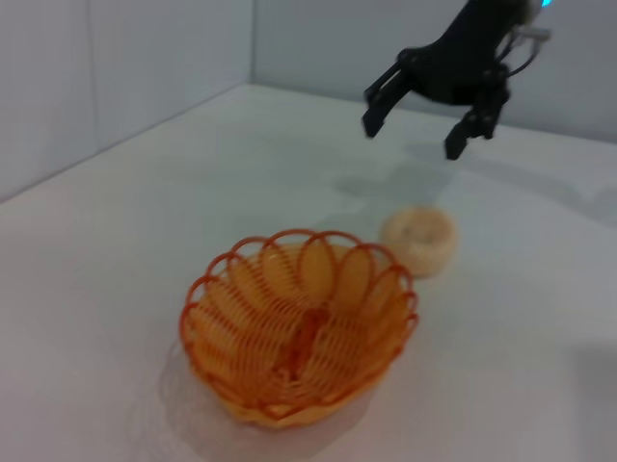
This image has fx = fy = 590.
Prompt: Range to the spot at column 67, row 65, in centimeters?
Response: 54.7 cm.

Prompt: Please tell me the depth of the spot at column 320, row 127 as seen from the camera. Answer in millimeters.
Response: 756 mm.

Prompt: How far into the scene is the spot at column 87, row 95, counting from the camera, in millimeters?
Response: 582 mm.

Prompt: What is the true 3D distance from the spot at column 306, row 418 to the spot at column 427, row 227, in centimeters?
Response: 21.0 cm.

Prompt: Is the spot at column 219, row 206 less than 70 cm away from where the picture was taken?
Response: Yep.

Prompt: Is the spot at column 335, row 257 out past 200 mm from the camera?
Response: Yep.

